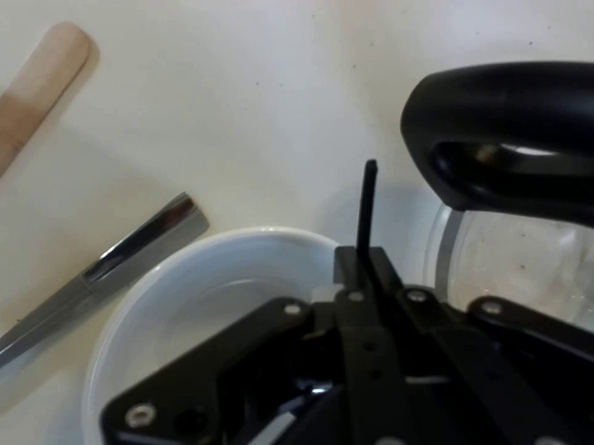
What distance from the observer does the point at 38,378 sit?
0.180 m

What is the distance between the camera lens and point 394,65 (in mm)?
219

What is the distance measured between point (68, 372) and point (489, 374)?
0.165 meters

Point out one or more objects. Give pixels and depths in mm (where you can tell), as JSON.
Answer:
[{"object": "white bowl", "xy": [176, 322], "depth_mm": 196}, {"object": "scoop", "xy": [366, 201]}, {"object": "metal fork", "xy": [52, 315], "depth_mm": 175}]

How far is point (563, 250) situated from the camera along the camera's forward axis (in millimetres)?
268

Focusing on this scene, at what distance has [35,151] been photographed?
6.69 inches

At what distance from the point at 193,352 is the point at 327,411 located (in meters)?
0.034

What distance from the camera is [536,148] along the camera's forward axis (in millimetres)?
153

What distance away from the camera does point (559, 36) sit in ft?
0.838

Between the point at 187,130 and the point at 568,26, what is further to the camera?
the point at 568,26

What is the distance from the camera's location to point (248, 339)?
107 mm

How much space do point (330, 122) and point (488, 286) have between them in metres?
0.125

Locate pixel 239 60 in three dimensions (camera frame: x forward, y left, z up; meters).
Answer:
(0.193, 0.025, 0.069)

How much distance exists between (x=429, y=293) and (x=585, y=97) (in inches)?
2.89

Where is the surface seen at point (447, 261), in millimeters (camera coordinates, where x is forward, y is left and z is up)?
(234, -76, -20)

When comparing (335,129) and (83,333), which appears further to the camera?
(335,129)

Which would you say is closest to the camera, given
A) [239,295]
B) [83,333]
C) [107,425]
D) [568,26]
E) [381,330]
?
[107,425]

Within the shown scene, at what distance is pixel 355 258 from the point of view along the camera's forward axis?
6.21 inches
